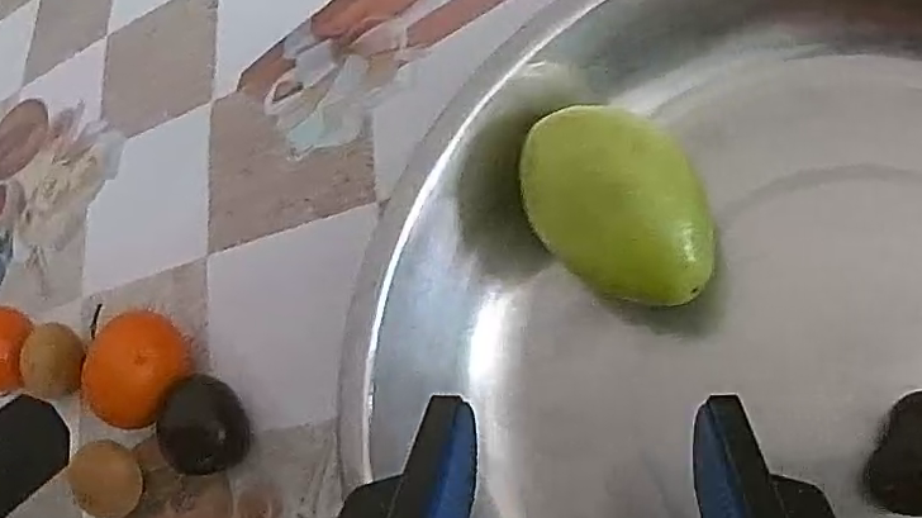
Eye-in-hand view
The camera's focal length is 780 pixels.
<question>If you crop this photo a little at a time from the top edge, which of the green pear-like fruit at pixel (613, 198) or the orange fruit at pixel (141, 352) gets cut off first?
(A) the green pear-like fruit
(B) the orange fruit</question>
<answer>A</answer>
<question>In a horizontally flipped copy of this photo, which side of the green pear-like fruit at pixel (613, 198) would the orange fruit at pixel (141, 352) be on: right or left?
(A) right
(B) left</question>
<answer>A</answer>
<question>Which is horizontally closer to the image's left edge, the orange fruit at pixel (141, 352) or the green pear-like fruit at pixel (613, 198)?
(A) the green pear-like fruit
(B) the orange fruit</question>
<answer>B</answer>
